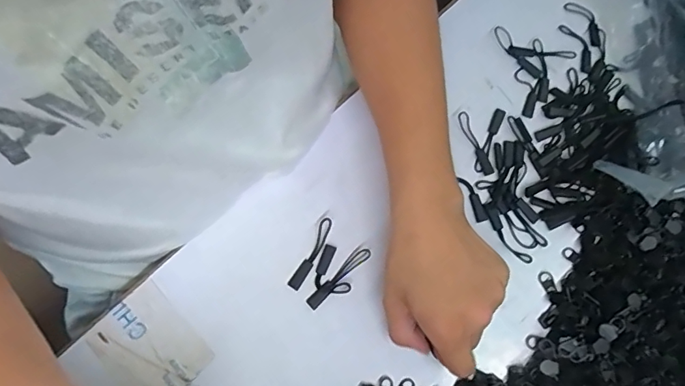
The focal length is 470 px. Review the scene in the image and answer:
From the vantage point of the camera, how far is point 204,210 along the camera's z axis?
36.8cm

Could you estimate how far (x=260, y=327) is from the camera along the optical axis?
1.213ft

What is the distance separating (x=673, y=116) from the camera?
1.177 feet

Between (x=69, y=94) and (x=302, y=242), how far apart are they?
0.665ft

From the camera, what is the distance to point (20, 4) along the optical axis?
0.192 metres

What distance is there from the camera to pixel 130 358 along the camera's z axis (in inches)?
14.52

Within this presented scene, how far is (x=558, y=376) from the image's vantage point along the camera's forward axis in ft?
1.072

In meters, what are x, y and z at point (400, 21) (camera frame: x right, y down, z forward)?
(0.041, -0.119, 0.315)

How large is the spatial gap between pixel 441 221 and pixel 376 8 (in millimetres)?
156

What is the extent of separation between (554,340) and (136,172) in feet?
1.024

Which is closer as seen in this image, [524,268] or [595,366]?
[595,366]

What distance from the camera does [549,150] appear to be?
0.388 meters

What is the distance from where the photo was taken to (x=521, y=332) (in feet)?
1.166

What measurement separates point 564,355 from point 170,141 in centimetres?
31.0

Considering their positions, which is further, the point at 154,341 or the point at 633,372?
the point at 154,341

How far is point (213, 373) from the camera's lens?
0.361 meters

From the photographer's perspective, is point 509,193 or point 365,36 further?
point 509,193

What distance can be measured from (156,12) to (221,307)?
0.226 m

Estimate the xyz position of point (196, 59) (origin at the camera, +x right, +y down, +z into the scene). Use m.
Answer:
(-0.082, -0.077, 0.272)

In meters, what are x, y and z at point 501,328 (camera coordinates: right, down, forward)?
(0.123, 0.104, 0.353)

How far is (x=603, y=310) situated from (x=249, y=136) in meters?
0.290
